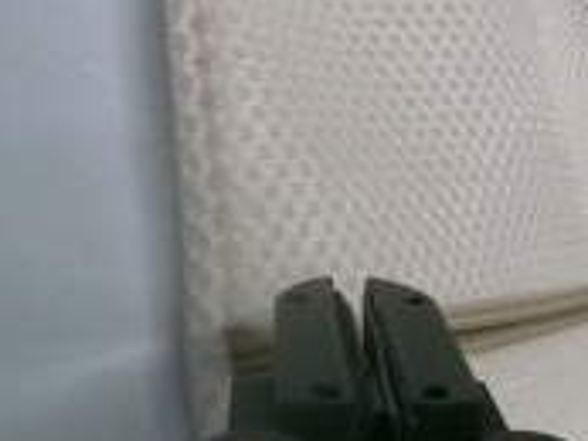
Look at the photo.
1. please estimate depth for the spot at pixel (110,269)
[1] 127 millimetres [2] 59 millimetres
1
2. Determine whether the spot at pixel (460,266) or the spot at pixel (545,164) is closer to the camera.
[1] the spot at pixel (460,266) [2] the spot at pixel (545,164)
1
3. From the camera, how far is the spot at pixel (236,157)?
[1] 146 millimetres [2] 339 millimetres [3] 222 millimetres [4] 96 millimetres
1
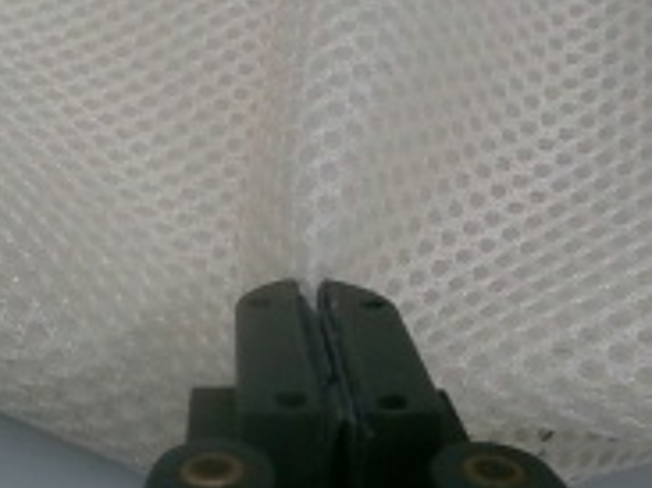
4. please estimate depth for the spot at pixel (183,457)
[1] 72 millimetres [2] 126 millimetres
1
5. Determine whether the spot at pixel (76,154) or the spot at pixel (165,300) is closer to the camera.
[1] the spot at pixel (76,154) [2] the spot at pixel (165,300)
2
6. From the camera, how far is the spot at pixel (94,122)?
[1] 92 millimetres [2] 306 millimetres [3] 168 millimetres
3
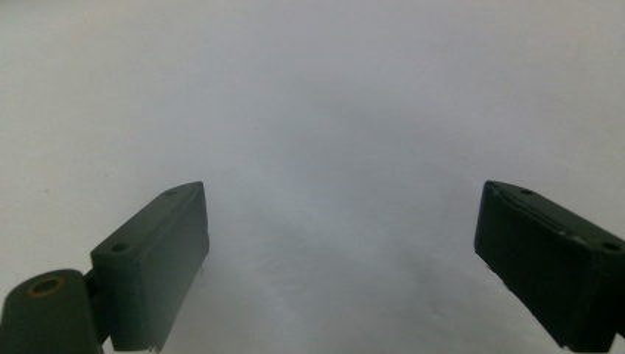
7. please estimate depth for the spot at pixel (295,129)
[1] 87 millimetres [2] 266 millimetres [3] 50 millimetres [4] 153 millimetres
4
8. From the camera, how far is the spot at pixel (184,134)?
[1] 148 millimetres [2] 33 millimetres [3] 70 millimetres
1
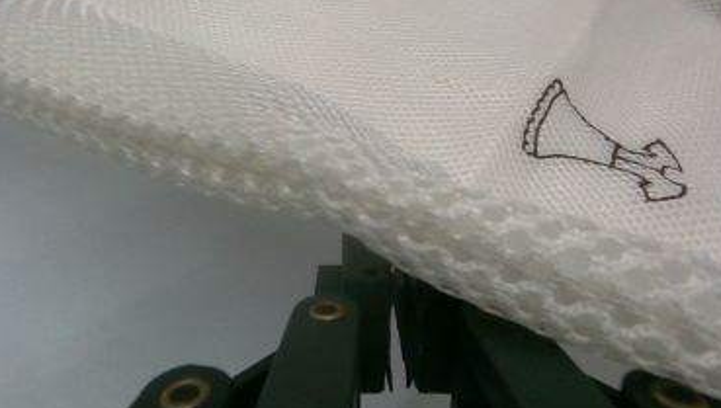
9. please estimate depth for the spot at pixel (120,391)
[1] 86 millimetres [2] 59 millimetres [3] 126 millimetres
3
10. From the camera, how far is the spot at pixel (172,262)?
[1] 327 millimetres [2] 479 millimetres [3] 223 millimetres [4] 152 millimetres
4
